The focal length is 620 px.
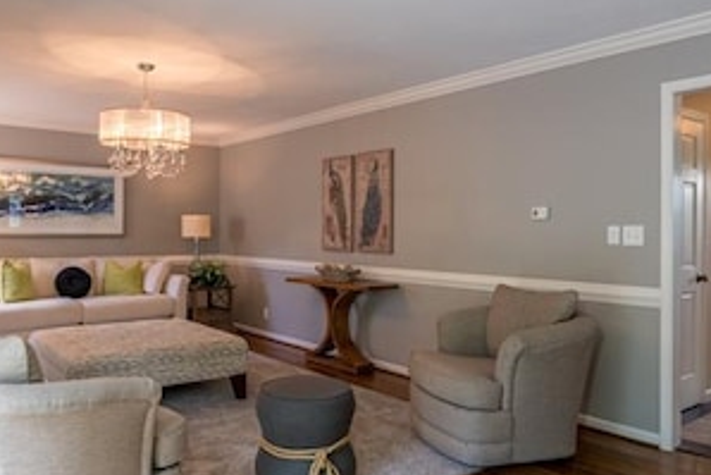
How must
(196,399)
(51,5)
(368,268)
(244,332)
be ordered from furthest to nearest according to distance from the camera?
(244,332) → (368,268) → (196,399) → (51,5)

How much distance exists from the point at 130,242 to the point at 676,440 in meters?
5.99

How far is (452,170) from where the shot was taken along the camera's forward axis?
4.97 m

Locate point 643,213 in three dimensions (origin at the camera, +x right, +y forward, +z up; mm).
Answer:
(1757, 3797, 152)

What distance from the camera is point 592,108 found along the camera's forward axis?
13.2 feet

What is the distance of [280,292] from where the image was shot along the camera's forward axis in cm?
698

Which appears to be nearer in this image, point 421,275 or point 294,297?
point 421,275

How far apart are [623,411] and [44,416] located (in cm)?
336

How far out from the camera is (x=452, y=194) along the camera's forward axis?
16.3 feet

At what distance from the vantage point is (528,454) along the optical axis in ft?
11.2

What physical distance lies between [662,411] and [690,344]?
1.03 metres

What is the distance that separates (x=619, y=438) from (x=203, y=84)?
393 centimetres

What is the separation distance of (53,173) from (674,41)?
20.1 ft

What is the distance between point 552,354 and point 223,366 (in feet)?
7.56

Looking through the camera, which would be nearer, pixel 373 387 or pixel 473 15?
pixel 473 15

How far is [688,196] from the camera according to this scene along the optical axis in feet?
14.4

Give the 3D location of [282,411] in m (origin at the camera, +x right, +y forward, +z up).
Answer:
(-0.35, 2.99, -0.83)

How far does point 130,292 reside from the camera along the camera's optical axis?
660 cm

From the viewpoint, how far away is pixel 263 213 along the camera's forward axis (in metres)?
7.25

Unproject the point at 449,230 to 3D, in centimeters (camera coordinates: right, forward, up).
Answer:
(76, 502, 7)

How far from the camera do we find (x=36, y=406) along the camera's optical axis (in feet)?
6.44

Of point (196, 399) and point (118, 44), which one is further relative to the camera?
point (196, 399)

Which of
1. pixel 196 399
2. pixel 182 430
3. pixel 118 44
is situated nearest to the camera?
pixel 182 430
